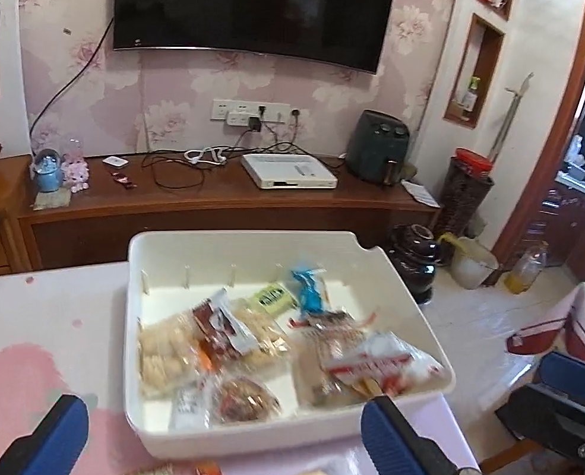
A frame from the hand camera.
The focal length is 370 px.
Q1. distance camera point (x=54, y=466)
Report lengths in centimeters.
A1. 6.5 centimeters

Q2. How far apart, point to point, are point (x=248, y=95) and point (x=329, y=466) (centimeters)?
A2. 141.5 centimeters

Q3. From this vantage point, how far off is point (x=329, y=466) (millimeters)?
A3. 311 millimeters

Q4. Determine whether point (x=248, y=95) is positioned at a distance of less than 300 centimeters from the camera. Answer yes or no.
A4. yes

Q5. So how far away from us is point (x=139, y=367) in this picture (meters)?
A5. 0.308 meters

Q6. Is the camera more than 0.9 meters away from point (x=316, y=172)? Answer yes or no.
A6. yes

